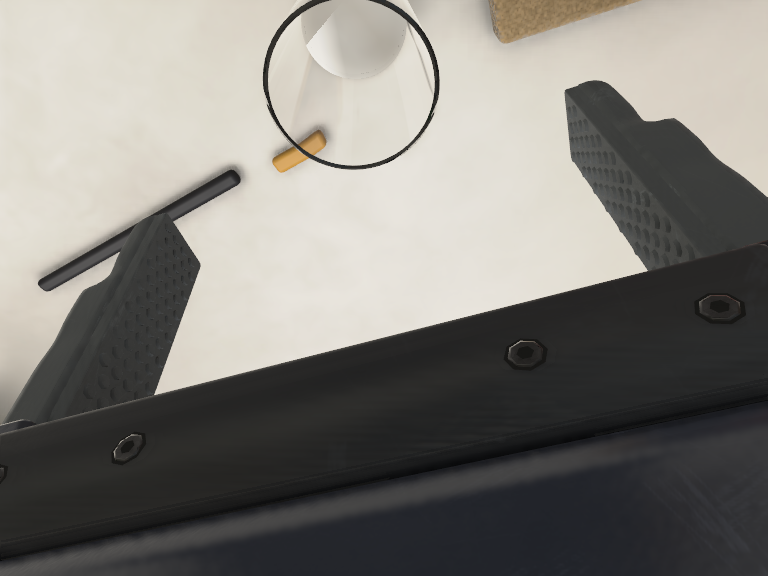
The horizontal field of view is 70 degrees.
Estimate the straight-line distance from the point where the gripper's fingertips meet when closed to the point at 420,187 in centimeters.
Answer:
21.9

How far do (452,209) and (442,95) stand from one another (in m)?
0.08

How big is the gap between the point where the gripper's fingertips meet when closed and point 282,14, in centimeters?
19.3

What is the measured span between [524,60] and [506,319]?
0.957 feet

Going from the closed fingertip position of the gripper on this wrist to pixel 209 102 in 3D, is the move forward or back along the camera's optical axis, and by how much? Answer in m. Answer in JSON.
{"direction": "forward", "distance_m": 0.173}

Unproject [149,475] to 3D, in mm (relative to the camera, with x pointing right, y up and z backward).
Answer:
(-28, -22, -65)

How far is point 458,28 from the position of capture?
1.001 feet

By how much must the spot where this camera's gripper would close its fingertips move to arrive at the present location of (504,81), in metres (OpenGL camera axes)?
(0.076, 0.093, -0.171)

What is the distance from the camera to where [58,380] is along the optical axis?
10.8cm

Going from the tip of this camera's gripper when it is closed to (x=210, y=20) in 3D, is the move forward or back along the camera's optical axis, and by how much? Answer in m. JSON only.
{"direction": "forward", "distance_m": 0.145}

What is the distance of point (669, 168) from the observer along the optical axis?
0.328 feet

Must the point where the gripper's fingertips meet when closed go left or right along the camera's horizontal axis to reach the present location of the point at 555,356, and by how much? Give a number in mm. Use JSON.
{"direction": "right", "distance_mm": 24}

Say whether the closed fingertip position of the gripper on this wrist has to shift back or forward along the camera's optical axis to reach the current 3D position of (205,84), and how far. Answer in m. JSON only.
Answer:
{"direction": "forward", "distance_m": 0.166}

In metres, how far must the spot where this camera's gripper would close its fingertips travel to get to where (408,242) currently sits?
0.24

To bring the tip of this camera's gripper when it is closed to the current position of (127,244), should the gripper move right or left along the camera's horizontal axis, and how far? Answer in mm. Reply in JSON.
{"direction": "left", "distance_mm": 63}

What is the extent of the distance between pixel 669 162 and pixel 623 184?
1.1 cm

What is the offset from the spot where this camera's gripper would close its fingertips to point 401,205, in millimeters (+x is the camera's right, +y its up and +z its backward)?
(17, 27, -222)

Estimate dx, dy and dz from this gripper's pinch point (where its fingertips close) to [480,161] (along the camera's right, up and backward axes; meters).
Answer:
(0.067, 0.053, -0.203)

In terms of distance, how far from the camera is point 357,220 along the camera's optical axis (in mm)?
382

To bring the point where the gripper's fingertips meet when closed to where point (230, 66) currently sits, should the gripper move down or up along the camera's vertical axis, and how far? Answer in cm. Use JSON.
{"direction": "up", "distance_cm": 9.7}
